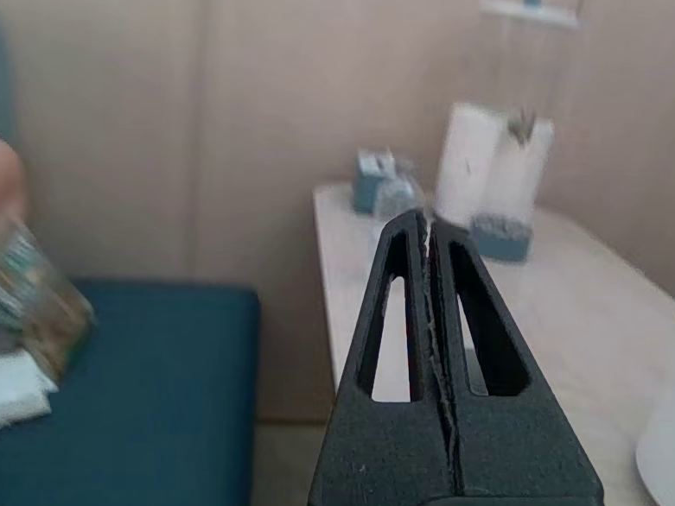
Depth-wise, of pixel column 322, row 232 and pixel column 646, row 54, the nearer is pixel column 322, row 232.
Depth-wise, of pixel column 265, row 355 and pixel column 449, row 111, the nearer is pixel column 449, row 111.
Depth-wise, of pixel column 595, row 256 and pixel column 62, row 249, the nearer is pixel column 595, row 256.
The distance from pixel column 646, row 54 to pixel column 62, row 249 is 146 centimeters.
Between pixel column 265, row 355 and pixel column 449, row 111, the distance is 80 centimeters.
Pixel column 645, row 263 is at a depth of 156 centimeters.
